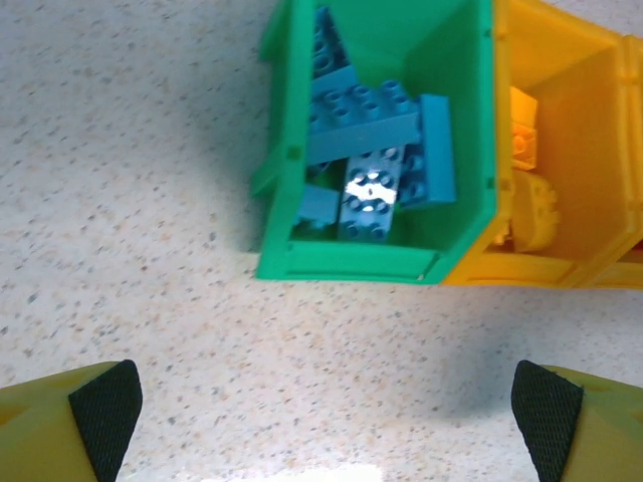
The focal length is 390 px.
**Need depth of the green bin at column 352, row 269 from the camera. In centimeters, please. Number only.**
22.7

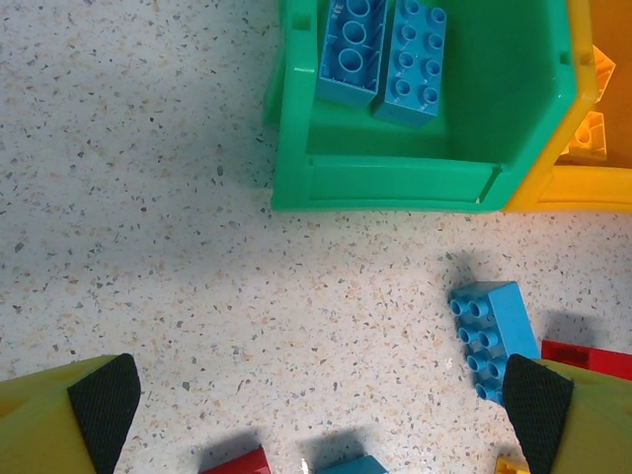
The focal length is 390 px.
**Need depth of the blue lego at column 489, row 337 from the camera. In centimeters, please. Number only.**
19.1

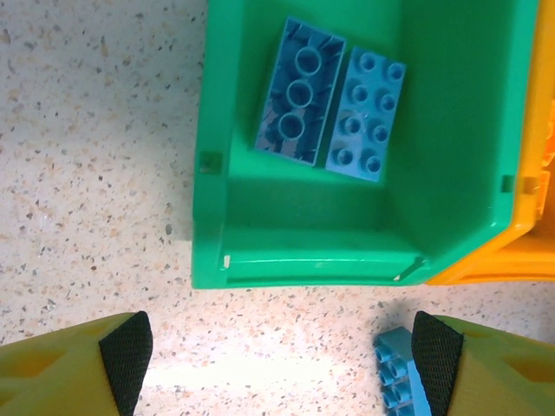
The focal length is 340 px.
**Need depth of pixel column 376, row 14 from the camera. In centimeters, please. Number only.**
18.9

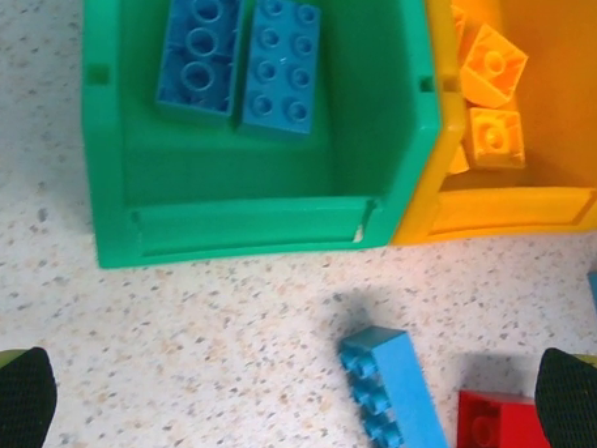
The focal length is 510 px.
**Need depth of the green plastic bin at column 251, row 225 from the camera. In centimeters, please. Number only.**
19.6

